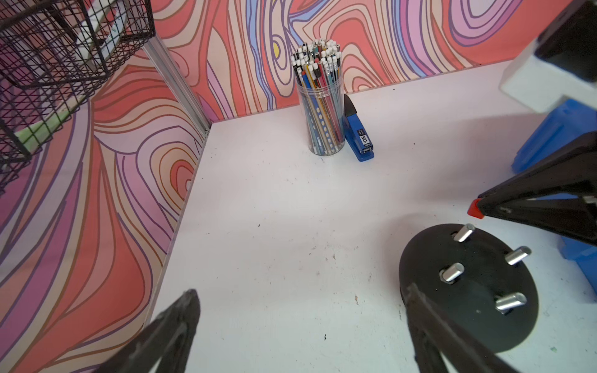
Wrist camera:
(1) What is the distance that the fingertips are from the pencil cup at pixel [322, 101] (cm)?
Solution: 32.8 centimeters
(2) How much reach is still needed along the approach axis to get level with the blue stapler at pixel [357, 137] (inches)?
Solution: 13.9 inches
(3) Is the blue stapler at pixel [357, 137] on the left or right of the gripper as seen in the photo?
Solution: Right
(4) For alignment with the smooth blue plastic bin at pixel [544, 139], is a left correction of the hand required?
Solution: No
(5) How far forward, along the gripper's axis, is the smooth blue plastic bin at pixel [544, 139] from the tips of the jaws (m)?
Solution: 0.228 meters
